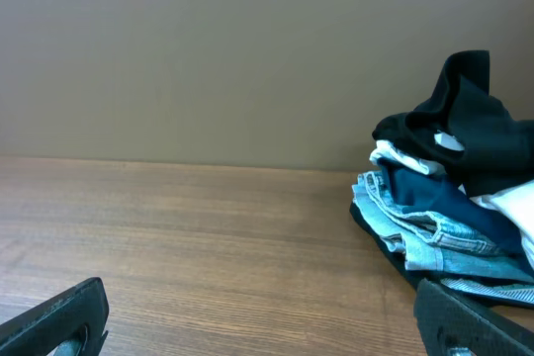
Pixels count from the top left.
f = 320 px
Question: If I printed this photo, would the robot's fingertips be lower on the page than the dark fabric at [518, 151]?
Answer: Yes.

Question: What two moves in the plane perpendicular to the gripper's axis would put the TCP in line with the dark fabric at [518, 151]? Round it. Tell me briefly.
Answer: Move the gripper 22cm right and 3cm down.

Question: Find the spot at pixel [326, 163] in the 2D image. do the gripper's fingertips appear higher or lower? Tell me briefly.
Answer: In the 2D image, the gripper's fingertips appear lower than the spot at pixel [326, 163].

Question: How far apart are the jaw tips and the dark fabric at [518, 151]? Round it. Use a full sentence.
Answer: The gap between the jaw tips and the dark fabric at [518, 151] is about 30cm.

